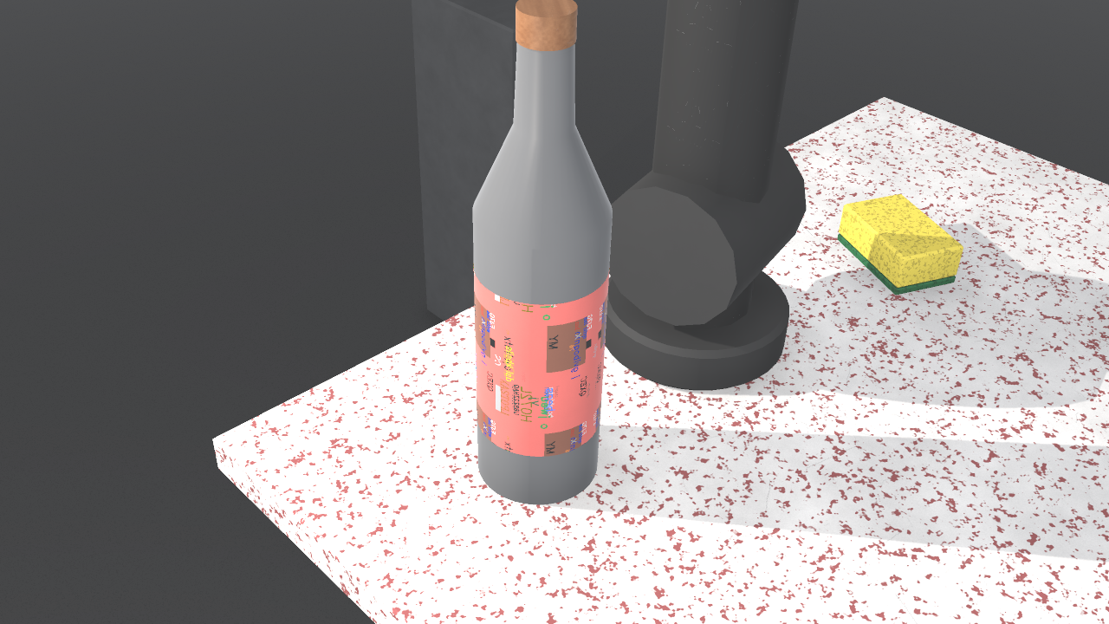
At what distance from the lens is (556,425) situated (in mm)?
677

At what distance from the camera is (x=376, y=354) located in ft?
7.551

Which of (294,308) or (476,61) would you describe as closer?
(476,61)

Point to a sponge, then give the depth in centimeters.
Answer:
[899, 243], 89.8 centimeters

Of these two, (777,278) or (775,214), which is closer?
(775,214)

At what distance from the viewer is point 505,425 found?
68.2 centimetres

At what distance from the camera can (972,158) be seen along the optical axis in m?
1.086

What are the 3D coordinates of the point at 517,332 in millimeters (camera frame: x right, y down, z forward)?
(-20, 11, 638)

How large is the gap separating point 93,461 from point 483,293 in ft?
5.308

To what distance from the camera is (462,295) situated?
7.534 feet

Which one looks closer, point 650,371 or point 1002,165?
point 650,371

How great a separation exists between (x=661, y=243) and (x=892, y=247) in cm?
23.5

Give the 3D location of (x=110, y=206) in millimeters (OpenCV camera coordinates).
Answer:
(-1034, -245, 2726)

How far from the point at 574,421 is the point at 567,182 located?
0.506 feet

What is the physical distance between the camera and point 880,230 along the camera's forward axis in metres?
0.914

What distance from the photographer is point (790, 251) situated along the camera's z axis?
3.114 feet

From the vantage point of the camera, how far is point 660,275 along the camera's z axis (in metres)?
0.770

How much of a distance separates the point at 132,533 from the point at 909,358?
1460 mm
